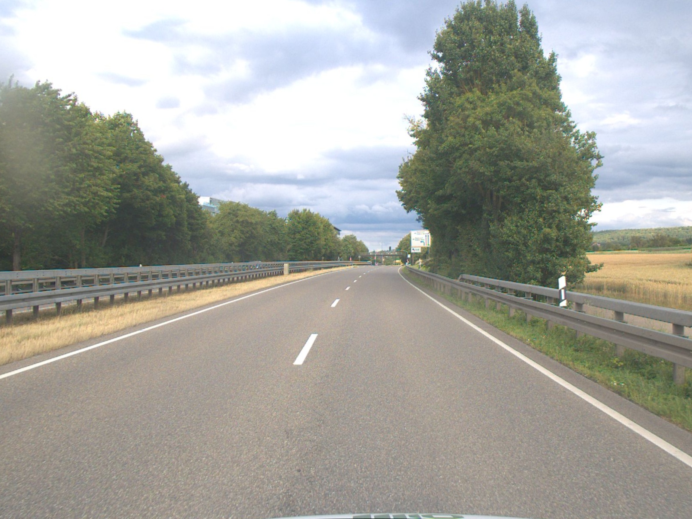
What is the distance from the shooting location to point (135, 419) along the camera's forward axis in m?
6.61

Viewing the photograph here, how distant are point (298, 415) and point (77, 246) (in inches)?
1921

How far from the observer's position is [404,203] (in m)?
54.5

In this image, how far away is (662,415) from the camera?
680 cm

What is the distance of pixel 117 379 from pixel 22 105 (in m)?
37.0

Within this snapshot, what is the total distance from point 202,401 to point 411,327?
28.2 ft

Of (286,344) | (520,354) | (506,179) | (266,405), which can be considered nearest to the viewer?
(266,405)

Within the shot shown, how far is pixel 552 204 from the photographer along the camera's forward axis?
2389 centimetres

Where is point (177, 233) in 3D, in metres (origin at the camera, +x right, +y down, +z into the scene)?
(-15.70, -2.35, 65.74)

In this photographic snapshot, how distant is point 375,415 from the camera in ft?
22.4

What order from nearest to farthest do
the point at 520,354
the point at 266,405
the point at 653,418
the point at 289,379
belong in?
the point at 653,418
the point at 266,405
the point at 289,379
the point at 520,354

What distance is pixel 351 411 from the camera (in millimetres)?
6967

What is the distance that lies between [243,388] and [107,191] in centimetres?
3738

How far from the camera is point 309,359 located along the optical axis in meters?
10.5

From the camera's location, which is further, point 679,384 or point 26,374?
point 26,374

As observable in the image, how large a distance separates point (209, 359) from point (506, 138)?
17793 mm

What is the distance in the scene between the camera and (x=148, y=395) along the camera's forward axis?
25.5 feet

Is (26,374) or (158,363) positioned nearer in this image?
(26,374)

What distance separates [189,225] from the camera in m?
71.5

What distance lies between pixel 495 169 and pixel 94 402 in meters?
21.3

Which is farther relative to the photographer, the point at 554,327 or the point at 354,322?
the point at 354,322

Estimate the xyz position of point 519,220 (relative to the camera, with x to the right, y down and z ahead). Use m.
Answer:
(6.54, -1.40, 26.06)

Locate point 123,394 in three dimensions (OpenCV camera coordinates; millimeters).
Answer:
(-2480, 1435, 7891)
